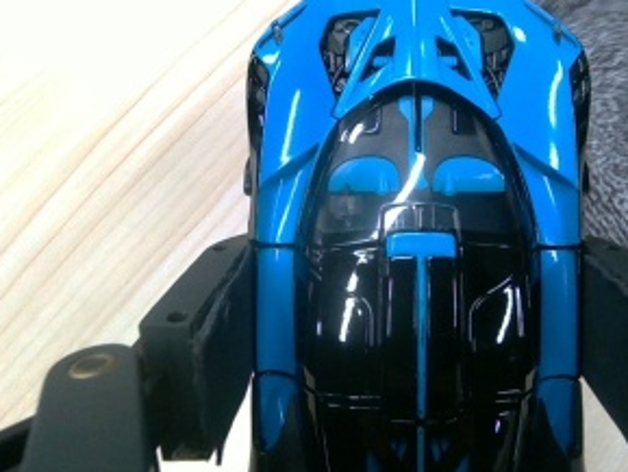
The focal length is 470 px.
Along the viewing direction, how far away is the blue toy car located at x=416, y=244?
74 mm
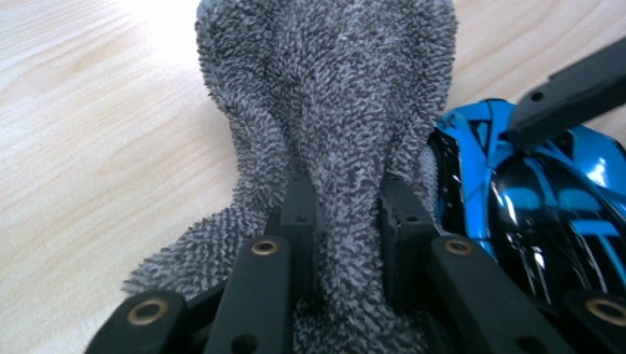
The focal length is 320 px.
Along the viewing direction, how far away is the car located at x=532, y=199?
97 mm
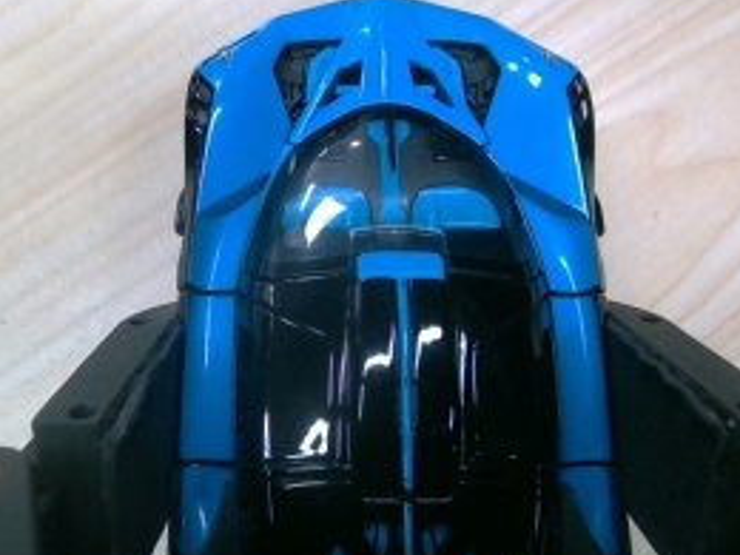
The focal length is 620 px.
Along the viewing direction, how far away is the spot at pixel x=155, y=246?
131 mm
